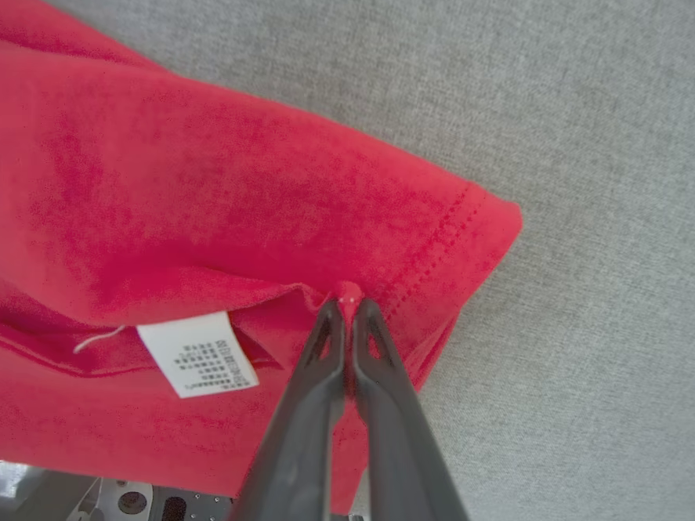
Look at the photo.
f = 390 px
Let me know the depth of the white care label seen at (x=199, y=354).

about 11.0 centimetres

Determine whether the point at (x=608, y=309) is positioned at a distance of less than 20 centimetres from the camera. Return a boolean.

true

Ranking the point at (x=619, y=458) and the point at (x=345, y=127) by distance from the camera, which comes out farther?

the point at (x=619, y=458)

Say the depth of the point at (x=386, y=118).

about 11.2 centimetres

